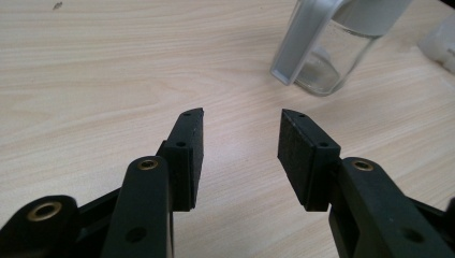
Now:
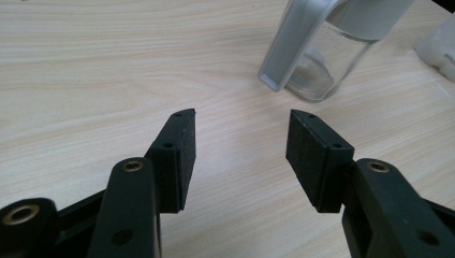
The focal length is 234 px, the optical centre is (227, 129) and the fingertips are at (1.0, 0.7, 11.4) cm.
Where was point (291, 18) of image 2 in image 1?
[300, 18]
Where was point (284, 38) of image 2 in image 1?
[294, 36]
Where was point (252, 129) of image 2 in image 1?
[266, 120]
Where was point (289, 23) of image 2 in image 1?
[298, 22]
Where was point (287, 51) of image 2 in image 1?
[297, 48]
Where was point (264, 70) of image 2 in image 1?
[275, 66]
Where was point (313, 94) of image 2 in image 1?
[321, 88]
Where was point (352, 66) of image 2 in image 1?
[357, 61]
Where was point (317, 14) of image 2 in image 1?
[323, 13]
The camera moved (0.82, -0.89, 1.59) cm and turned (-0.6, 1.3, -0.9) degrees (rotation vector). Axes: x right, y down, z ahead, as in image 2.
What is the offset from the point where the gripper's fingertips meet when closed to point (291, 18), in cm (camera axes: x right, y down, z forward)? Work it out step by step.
Same point in image 1: (300, 18)
Lens distortion: small
Without the rotation = (300, 18) rotated by (0.6, -1.3, 0.9) degrees = (296, 17)
Shift in x = 296 - 291 = 5 px, too small to triangulate
Estimated depth ≈ 14.5 cm
Right of the camera = (x - centre x) * depth / focal length = (291 - 227) * 14.5 / 234 = 4.0 cm
Down from the camera = (y - centre y) * depth / focal length = (18 - 129) * 14.5 / 234 = -6.9 cm
From the fingertips = (right, down, depth) - fingertips = (4.0, -6.9, 14.5) - (1.0, 0.7, 11.4) = (3.0, -7.6, 3.1) cm
Between the fingers? no
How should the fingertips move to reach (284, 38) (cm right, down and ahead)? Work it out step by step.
Same point in image 1: (294, 36)
Lens distortion: small
Without the rotation = (294, 36) rotated by (0.6, -1.3, 0.9) degrees = (290, 35)
Shift in x = 290 - 284 = 6 px, too small to triangulate
Estimated depth ≈ 15.3 cm
Right of the camera = (x - centre x) * depth / focal length = (284 - 227) * 15.3 / 234 = 3.7 cm
Down from the camera = (y - centre y) * depth / focal length = (38 - 129) * 15.3 / 234 = -6.0 cm
From the fingertips = (right, down, depth) - fingertips = (3.7, -6.0, 15.3) - (1.0, 0.7, 11.4) = (2.7, -6.7, 3.9) cm
Between the fingers? no
